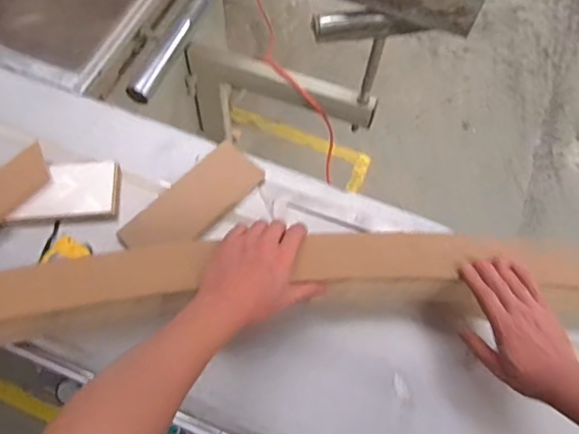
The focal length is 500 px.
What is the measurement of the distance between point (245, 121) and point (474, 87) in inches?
35.31

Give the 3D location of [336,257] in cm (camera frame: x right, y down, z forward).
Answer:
(5.8, 4.9, 61.1)

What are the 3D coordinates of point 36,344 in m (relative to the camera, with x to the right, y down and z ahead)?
(-0.333, 0.168, 0.654)

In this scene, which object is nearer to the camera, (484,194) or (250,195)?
(250,195)

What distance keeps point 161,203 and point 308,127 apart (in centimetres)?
118.1

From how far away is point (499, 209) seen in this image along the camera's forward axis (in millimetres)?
1746

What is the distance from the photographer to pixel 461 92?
1912mm

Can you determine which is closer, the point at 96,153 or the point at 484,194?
the point at 96,153

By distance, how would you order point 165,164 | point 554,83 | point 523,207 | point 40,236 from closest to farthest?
point 40,236
point 165,164
point 523,207
point 554,83

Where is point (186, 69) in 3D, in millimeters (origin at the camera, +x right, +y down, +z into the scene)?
(-262, -378, 1272)

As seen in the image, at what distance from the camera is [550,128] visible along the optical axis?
74.01 inches

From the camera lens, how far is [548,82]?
1.98 meters

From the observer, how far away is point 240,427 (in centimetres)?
61.9

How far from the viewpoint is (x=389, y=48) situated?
6.238 ft

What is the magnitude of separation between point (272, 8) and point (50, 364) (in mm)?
1701

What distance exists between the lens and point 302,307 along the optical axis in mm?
651

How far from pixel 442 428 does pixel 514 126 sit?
5.061ft

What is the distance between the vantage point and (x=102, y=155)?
79.0 centimetres

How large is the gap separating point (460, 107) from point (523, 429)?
1.46 meters

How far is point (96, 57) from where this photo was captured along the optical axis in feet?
2.83

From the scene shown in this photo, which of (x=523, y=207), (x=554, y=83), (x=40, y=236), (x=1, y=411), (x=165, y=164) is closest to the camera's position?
(x=40, y=236)

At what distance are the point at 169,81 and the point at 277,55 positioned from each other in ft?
3.01

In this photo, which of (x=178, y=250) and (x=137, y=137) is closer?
(x=178, y=250)
